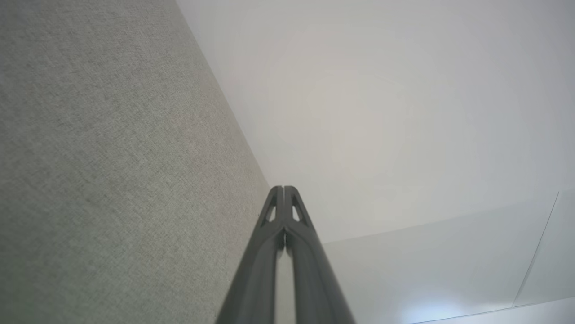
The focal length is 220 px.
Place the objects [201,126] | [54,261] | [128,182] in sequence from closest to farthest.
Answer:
[54,261], [128,182], [201,126]

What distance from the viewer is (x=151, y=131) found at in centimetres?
18.5

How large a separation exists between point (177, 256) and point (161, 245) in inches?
0.69

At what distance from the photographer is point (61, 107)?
5.01 inches

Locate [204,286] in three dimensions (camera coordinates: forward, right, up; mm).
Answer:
(191, -72, -115)

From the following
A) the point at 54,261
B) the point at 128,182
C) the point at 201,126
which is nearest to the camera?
the point at 54,261

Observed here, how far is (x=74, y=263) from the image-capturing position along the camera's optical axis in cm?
11.6

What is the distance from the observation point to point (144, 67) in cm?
19.9

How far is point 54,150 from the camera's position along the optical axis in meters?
0.12

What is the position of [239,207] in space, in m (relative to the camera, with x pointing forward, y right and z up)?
(0.270, -0.058, -0.064)

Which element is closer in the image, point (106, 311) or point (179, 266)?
point (106, 311)

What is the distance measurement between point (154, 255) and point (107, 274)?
0.03m

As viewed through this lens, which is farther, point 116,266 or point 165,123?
point 165,123

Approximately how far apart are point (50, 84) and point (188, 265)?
6.20 inches

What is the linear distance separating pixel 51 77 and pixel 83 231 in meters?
0.09

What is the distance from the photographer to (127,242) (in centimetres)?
14.4

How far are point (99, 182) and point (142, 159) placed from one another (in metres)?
0.04

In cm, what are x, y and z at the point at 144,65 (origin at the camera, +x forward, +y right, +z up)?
(20.0, -13.0, 8.3)

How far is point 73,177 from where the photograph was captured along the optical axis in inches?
4.91

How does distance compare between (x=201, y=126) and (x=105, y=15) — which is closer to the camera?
(x=105, y=15)

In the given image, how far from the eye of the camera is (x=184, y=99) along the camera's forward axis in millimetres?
238

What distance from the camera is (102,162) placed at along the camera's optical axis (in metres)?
0.14

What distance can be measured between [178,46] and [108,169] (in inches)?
7.18
